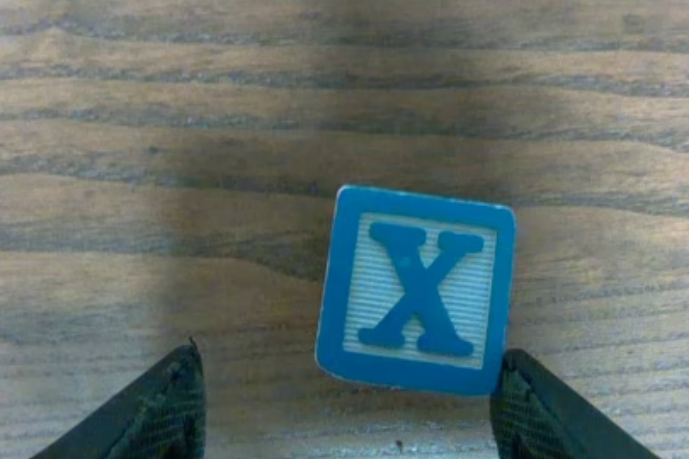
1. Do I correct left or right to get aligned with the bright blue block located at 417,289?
right
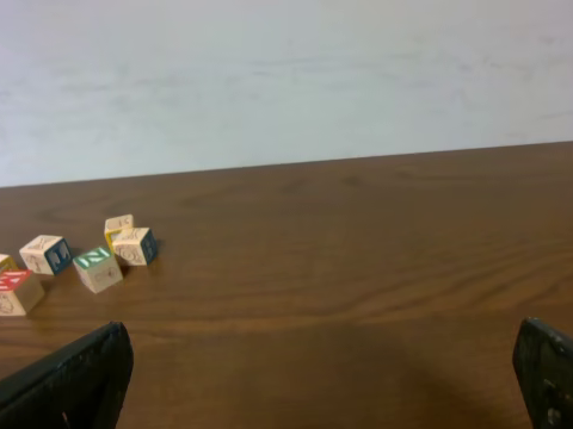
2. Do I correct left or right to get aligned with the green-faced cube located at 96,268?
left
